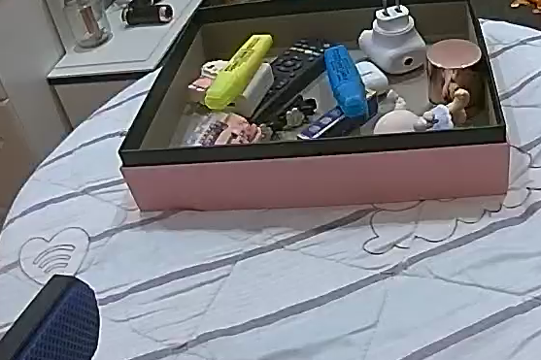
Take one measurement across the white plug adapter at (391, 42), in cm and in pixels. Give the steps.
True size ≈ 6.1 cm
Edge pixels: (377, 11), (404, 72)
Apparent size = √((404 − 377)² + (72 − 11)²) = 67 px
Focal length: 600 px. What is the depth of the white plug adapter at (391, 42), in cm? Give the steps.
Distance = focal length × true size / apparent size = 600 × 6.1 / 67 = 54.6 cm
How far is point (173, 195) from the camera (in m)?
0.441
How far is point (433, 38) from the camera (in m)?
0.599
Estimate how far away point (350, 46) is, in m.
0.610
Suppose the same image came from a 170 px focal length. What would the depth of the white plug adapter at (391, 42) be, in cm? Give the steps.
Distance = focal length × true size / apparent size = 170 × 6.1 / 67 = 15.5 cm
